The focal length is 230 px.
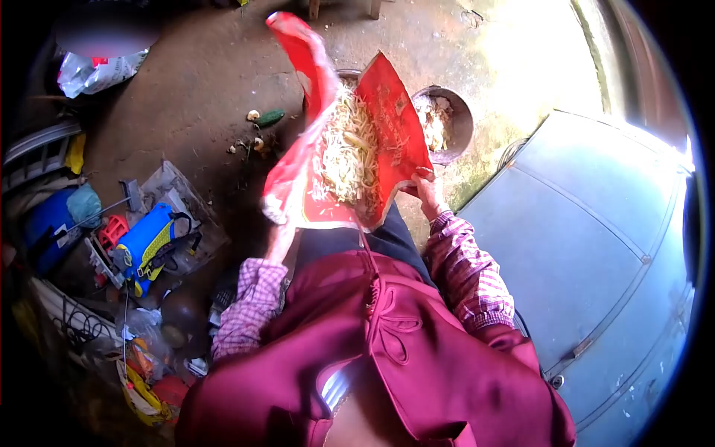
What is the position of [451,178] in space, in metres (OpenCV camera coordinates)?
(0.546, -0.270, 1.117)

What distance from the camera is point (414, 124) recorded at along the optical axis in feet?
1.74

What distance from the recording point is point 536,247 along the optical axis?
64.3 centimetres

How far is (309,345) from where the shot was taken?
186 millimetres

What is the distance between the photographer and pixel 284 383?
164 millimetres

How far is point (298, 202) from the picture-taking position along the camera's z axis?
21.23 inches

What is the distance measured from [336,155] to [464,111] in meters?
0.57

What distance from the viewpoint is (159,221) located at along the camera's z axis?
88.4 centimetres

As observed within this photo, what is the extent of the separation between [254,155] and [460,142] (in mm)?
959

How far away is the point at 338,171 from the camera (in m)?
0.69

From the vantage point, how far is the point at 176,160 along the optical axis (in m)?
0.96

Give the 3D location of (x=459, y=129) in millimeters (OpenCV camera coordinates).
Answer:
(489, -443, 861)

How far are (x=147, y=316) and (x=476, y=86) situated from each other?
2246 mm

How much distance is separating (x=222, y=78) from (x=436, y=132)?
1.04 metres

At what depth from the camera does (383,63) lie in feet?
1.95

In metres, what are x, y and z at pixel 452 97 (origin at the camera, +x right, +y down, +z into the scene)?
(0.416, -0.529, 0.743)

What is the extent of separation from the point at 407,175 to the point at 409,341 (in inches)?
16.49

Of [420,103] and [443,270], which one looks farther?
[420,103]

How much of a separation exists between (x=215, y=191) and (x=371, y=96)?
937 millimetres
